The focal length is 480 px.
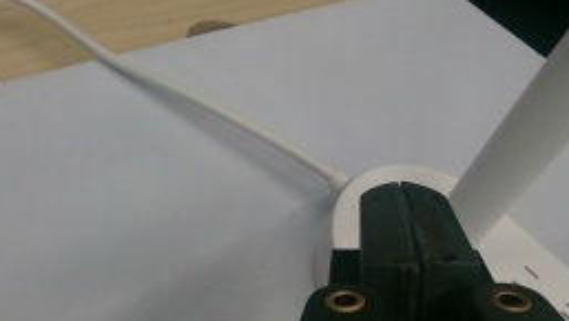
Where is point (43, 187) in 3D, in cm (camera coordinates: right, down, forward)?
(-10.2, 1.2, 22.1)

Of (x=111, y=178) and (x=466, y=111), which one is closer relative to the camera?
(x=111, y=178)

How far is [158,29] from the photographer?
0.353m

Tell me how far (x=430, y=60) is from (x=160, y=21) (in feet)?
0.657

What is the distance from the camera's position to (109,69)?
0.280 meters

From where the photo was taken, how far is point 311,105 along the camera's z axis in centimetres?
30.0

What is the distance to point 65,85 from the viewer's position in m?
0.266

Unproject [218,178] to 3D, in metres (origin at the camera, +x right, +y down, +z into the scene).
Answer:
(-0.032, 0.009, 0.244)

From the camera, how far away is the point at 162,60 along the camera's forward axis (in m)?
0.297

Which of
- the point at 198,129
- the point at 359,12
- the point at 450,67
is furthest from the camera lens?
the point at 359,12

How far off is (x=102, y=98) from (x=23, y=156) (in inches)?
1.99

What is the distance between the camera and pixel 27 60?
30.3 cm

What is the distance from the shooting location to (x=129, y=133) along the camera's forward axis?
252 mm

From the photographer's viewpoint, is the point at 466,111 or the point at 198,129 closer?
the point at 198,129

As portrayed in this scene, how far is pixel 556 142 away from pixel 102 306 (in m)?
0.173

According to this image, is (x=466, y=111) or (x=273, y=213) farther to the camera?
(x=466, y=111)

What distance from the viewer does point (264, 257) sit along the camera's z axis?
0.713ft

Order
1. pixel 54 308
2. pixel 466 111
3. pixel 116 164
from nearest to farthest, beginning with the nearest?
pixel 54 308
pixel 116 164
pixel 466 111

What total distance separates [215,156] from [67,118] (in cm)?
7.2

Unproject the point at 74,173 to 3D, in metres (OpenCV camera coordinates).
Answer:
(-0.092, 0.006, 0.229)

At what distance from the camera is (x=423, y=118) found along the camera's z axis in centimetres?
31.7

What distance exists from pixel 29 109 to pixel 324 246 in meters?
0.156

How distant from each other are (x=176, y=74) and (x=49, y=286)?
14.2 cm
